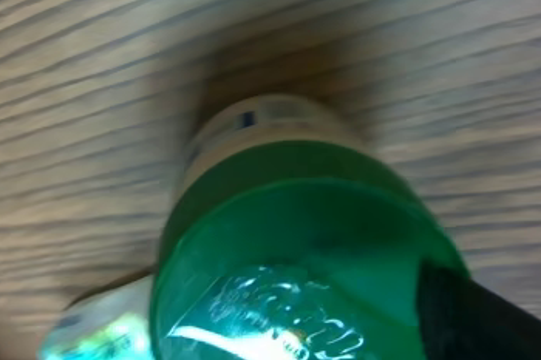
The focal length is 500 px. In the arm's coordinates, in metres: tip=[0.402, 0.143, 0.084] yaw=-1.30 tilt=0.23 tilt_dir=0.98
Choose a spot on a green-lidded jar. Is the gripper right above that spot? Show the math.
Green-lidded jar: at (303, 232)
Going straight down, the gripper lands at: (210, 266)
Gap right in the image ~ 0.019 m
Gap up in the image ~ 0.008 m
Image right, in the arm's axes = (cos(yaw), sin(yaw)) = (cos(-1.30), sin(-1.30)) = (0.267, -0.964)
Image up, in the arm's axes = (-sin(yaw), cos(yaw)) = (0.964, 0.267)
Move = gap right * image right + gap up * image up = 0.019 * (0.267, -0.964) + 0.008 * (0.964, 0.267) = (0.013, -0.016) m
Goal = tip + move = (0.402, 0.143) + (0.013, -0.016) = (0.415, 0.127) m
Distance to move = sqrt(0.013**2 + (-0.016)**2) = 0.021 m
Lined up (within 0.02 m)? 0.021 >= 0.02, so no
